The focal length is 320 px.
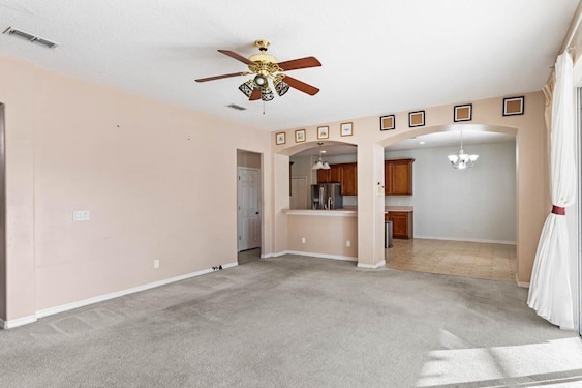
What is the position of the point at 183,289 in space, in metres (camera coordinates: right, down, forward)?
(-1.57, 1.39, 4.83)

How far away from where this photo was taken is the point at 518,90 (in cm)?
438

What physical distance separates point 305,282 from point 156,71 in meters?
3.57

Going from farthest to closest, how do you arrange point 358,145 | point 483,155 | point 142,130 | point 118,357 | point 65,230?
point 483,155, point 358,145, point 142,130, point 65,230, point 118,357

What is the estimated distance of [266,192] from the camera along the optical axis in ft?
23.5

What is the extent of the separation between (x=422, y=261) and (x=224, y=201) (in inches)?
163

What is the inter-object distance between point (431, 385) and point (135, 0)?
3.57m

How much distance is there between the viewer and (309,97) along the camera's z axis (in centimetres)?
477

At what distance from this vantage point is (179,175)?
17.6ft

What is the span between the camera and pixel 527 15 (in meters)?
2.50

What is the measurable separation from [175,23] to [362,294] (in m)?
3.83

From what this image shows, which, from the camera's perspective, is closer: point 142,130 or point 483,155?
point 142,130

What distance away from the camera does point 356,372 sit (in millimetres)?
2478

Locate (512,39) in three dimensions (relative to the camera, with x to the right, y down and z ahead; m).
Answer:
(2.12, -1.47, 2.93)

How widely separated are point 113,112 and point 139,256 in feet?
6.74

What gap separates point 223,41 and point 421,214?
27.1 ft

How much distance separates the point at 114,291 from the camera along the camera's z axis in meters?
4.51

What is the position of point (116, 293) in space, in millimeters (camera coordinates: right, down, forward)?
(-2368, 1347, 4521)

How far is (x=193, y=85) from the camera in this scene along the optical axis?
432 cm

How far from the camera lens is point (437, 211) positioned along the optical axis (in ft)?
30.5

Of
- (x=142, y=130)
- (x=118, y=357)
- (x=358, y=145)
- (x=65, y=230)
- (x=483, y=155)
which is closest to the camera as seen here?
(x=118, y=357)

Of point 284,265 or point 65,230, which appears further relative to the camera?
point 284,265

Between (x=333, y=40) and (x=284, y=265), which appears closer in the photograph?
(x=333, y=40)
